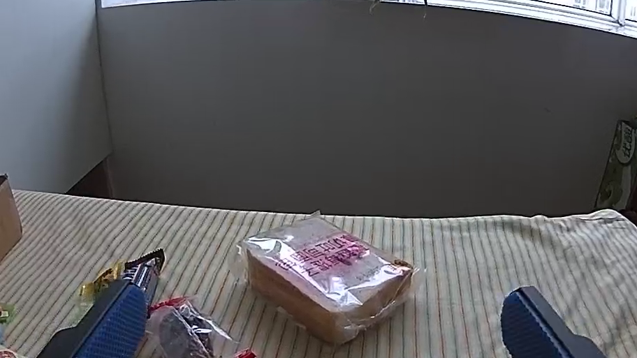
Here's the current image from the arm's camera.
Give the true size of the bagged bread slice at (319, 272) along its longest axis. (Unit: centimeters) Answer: 10.8 centimeters.
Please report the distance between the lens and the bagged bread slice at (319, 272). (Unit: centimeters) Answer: 26.4 centimeters.
